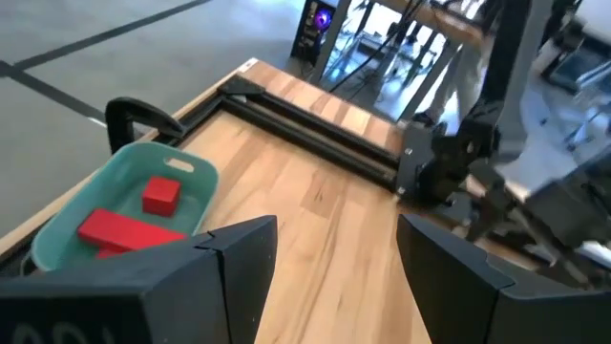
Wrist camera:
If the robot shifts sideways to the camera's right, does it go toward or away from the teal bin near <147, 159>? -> away from
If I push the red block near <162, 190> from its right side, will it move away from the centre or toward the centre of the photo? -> away from the centre
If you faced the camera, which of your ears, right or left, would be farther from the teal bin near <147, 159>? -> left
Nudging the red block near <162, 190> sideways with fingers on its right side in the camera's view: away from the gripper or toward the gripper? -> away from the gripper
